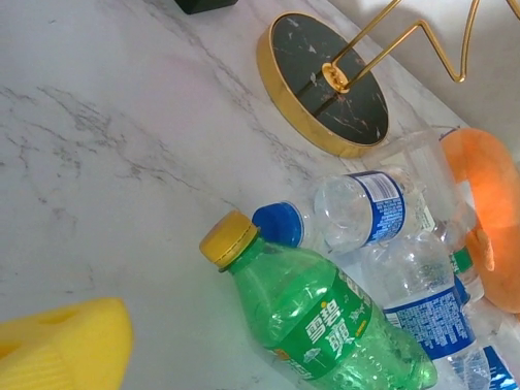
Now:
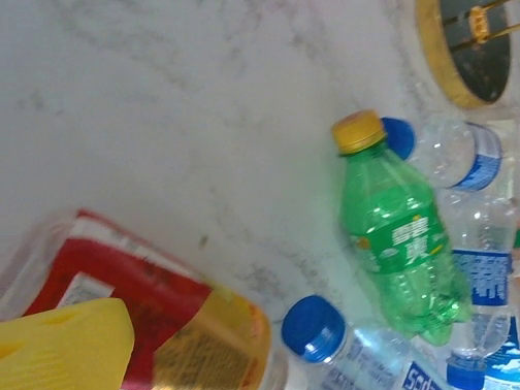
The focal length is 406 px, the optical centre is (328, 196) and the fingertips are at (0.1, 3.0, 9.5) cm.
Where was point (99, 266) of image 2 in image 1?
out of view
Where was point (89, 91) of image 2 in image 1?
out of view
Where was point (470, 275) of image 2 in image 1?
[424, 328]
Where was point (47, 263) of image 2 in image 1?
out of view
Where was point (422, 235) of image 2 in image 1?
[338, 320]
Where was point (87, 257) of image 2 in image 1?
out of view
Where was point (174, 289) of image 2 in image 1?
out of view
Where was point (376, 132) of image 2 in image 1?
[245, 232]
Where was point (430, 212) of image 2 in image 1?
[337, 290]
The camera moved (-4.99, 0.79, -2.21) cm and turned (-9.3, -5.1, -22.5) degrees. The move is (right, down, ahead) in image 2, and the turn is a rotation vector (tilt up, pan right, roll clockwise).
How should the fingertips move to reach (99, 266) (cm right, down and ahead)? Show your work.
In image 1: out of view, so can't triangulate
Depth by eye ≈ 12.0 cm
Right of the camera = (x − centre x) × depth ÷ focal length = (99 − 328) × 12.0 ÷ 406 = -6.8 cm
Down from the camera = (y − centre y) × depth ÷ focal length = (266 − 196) × 12.0 ÷ 406 = 2.1 cm
Offset = (right, down, depth) − fingertips = (-6.8, 2.1, 12.0) − (0.1, 3.0, 9.5) = (-6.9, -0.9, 2.5) cm
Would closing now pinch that exact spot? no
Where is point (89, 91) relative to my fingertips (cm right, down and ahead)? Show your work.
In image 1: out of view, so can't triangulate
Depth by eye ≈ 17.1 cm
Right of the camera ≈ -10.2 cm
Down from the camera ≈ -4.5 cm
Offset = (right, down, depth) − fingertips = (-10.2, -4.5, 17.1) − (0.1, 3.0, 9.5) = (-10.3, -7.5, 7.6) cm
Would closing now pinch that exact spot? no
